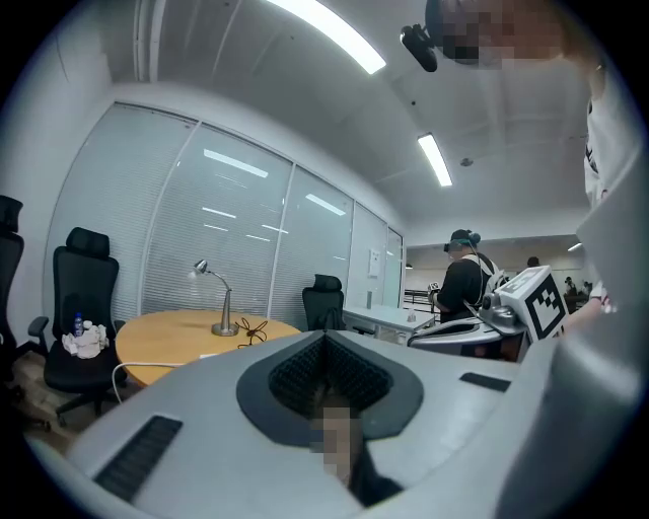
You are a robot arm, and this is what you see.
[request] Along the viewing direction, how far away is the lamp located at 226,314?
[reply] ~0.72 meters
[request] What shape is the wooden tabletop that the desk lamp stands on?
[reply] Round
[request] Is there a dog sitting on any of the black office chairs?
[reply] No
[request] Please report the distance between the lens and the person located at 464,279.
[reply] ~0.67 meters
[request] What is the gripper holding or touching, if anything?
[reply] No object can be clearly seen being held or touched by the gripper.
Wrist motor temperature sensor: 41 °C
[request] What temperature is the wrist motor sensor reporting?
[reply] The wrist motor sensor is reporting 41 °C.
